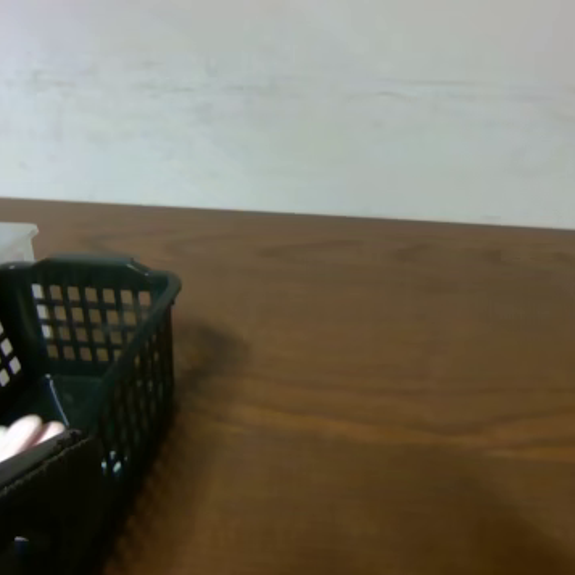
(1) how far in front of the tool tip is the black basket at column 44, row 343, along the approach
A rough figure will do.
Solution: 23 cm
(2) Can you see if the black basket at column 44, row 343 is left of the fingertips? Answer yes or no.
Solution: yes
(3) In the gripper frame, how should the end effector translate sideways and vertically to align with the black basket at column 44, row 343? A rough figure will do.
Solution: left by 20 cm; down by 11 cm
